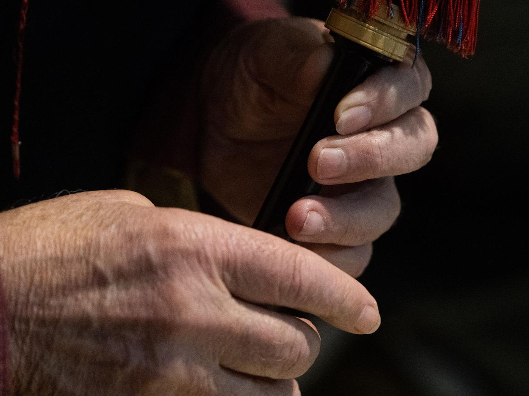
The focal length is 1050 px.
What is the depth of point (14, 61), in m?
0.51
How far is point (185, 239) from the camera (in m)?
0.39
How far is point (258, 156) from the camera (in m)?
0.57
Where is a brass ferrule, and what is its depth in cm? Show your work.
Position in the image: (375, 31)
Edge pixels: (328, 19), (414, 34)
Apparent size = √((414 − 328)² + (34 − 19)²) = 87 px
Real size ≈ 3.5 cm
Distance = focal length × real size / apparent size = 1050 × 3.5 / 87 = 42.2 cm
